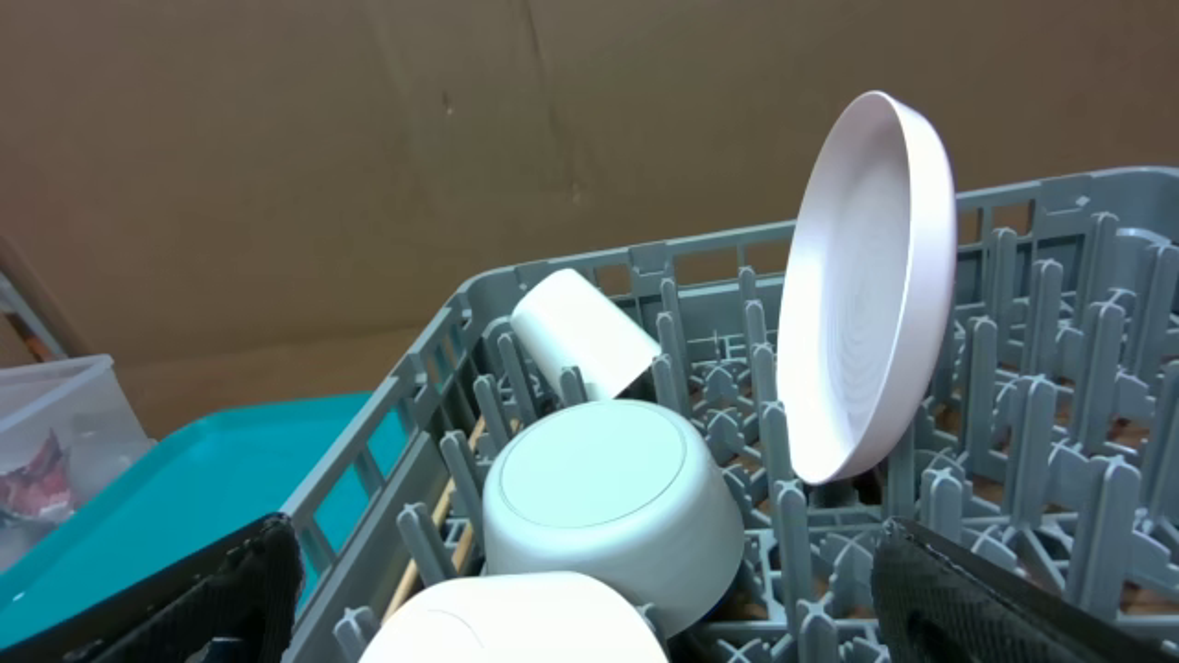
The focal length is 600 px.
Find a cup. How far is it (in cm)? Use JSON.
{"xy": [581, 332], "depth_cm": 37.1}
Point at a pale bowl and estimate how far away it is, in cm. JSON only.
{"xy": [608, 507], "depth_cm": 22.2}
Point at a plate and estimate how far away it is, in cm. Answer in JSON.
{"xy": [864, 295], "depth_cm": 29.5}
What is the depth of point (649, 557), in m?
0.211
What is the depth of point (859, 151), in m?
0.301
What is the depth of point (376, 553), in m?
0.302
